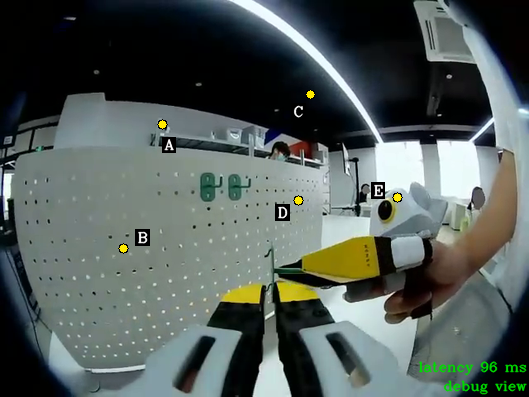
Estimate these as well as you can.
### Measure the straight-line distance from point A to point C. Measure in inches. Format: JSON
{"value_in": 104.3}

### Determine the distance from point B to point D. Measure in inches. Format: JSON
{"value_in": 15.0}

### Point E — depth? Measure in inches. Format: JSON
{"value_in": 6.0}

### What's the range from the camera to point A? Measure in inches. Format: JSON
{"value_in": 86.7}

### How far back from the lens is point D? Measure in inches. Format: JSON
{"value_in": 17.0}

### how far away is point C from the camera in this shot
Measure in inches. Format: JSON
{"value_in": 109.9}

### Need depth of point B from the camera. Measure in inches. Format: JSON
{"value_in": 6.5}

